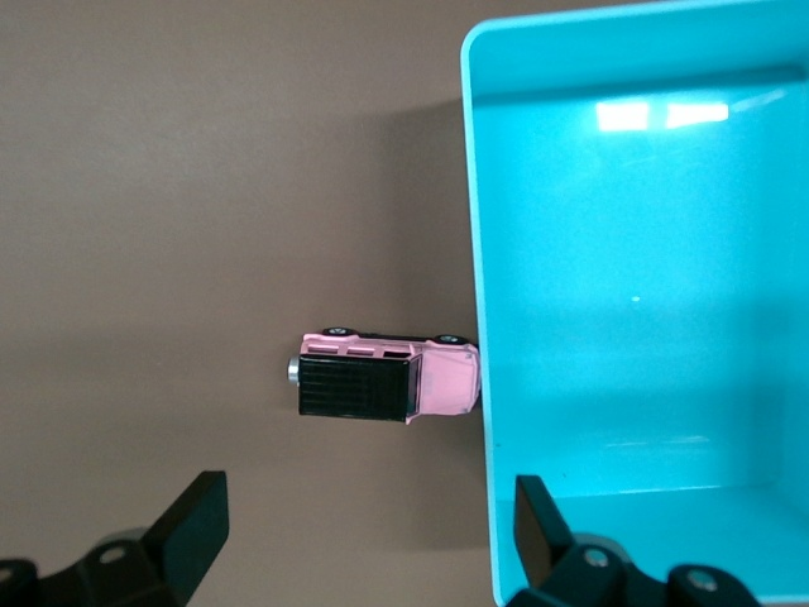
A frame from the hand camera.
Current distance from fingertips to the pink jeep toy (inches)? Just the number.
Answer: 5.4
